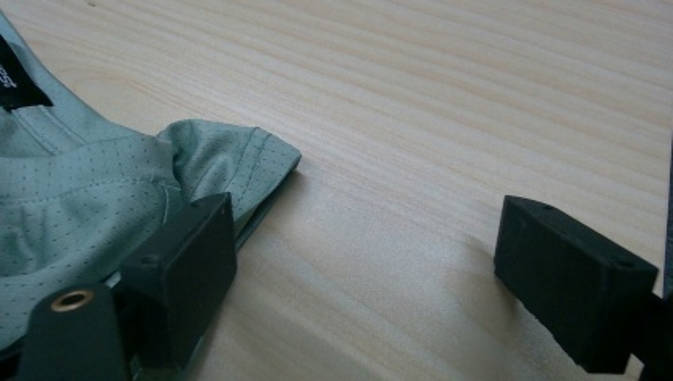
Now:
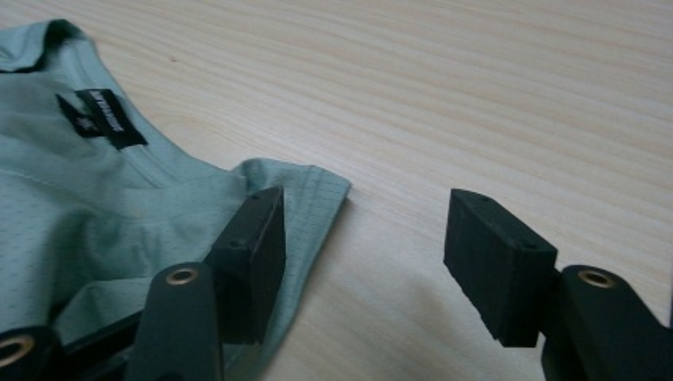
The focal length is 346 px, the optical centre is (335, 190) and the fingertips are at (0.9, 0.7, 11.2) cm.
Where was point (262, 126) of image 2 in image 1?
[199, 83]
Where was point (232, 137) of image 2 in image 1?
[160, 96]
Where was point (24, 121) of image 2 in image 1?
out of view
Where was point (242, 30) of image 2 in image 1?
out of view
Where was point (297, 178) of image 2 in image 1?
[236, 142]
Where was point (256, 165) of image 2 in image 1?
[187, 129]
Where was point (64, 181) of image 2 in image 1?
out of view
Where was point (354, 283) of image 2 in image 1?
[307, 270]
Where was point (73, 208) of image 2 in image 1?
out of view
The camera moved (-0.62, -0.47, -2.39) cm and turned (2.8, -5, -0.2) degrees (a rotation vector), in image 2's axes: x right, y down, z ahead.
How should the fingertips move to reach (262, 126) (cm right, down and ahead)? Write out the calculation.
Match in image 1: (199, 83)
Lens distortion: small
Corrected for the turn = (199, 83) rotated by (-2.8, 5, 0.2) degrees = (235, 104)
Parallax in x = 235 − 262 = -27 px
Pixels from centre = 235 − 335 = -100 px
Depth = (focal length × move right − pixels from centre × move ahead) ÷ parallax = (346 × (-0.62) − (-100) × (-2.39)) ÷ (-27) = (-214.52 − 239) ÷ (-27) = -453.52 ÷ (-27) = 16.8 cm
Right of the camera = (x − centre x) × depth ÷ focal length = (262 − 335) × 16.8 ÷ 346 = -3.5 cm
Down from the camera = (y − centre y) × depth ÷ focal length = (126 − 190) × 16.8 ÷ 346 = -3.1 cm
Offset = (right, down, depth) − fingertips = (-3.5, -3.1, 16.8) − (0.9, 0.7, 11.2) = (-4.4, -3.8, 5.6) cm
Would the fingertips close on that exact spot? no
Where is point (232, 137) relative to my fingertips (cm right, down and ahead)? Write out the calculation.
Match in image 1: (160, 96)
Lens distortion: small
Corrected for the turn = (160, 96) rotated by (-2.8, 5, 0.2) degrees = (198, 117)
Parallax in x = 198 − 232 = -34 px
Pixels from centre = 198 − 335 = -137 px
Depth = (focal length × move right − pixels from centre × move ahead) ÷ parallax = (346 × (-0.62) − (-137) × (-2.39)) ÷ (-34) = (-214.52 − 327.43) ÷ (-34) = -541.95 ÷ (-34) = 15.9 cm
Right of the camera = (x − centre x) × depth ÷ focal length = (232 − 335) × 15.9 ÷ 346 = -4.7 cm
Down from the camera = (y − centre y) × depth ÷ focal length = (137 − 190) × 15.9 ÷ 346 = -2.4 cm
Offset = (right, down, depth) − fingertips = (-4.7, -2.4, 15.9) − (0.9, 0.7, 11.2) = (-5.6, -3.1, 4.7) cm
Would the fingertips close on that exact spot? no
